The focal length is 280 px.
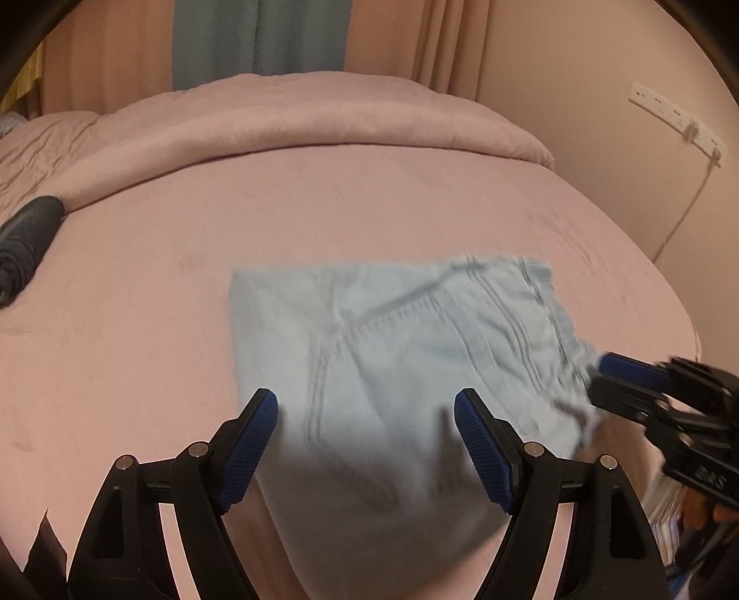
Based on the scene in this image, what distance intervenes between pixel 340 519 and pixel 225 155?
51.1 cm

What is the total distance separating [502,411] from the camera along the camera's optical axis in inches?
6.20

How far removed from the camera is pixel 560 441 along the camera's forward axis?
0.149 metres

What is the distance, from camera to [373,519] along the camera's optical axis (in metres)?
0.117

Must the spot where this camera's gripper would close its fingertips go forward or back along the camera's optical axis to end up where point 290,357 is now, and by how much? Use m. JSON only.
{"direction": "forward", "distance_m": 0.033}

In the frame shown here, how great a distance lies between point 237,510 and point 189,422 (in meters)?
0.061

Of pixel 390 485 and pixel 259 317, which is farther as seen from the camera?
pixel 259 317

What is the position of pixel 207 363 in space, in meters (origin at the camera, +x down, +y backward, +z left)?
(0.032, -0.165, 0.108)

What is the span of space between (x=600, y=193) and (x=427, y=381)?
0.974 metres

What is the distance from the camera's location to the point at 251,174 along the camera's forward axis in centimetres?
34.4

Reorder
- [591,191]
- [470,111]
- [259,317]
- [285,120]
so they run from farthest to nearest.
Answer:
[591,191] → [470,111] → [285,120] → [259,317]

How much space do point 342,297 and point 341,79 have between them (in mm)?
918

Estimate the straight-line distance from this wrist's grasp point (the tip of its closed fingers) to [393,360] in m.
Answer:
0.042

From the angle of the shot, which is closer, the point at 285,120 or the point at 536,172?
the point at 285,120

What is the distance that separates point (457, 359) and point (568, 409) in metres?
0.095

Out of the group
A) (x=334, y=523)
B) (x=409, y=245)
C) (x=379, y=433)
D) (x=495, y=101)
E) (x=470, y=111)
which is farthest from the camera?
(x=495, y=101)

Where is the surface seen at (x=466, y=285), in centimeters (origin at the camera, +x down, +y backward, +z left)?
(-2.2, -20.0, -7.1)

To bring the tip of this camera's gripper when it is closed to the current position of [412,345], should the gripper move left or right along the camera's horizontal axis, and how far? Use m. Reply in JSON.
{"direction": "right", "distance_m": 0.027}

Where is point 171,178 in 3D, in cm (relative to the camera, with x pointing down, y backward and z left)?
(-22.1, -33.9, 32.0)

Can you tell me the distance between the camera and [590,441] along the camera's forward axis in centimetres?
14.4

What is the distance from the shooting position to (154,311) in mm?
184

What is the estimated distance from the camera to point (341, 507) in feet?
0.392

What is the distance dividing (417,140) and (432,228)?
1.008 ft

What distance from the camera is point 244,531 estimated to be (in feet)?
0.347

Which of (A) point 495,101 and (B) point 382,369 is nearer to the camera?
(B) point 382,369

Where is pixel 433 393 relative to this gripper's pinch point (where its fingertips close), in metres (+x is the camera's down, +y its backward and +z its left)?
(0.011, -0.028, -0.038)

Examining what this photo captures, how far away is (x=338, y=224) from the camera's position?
0.908 feet
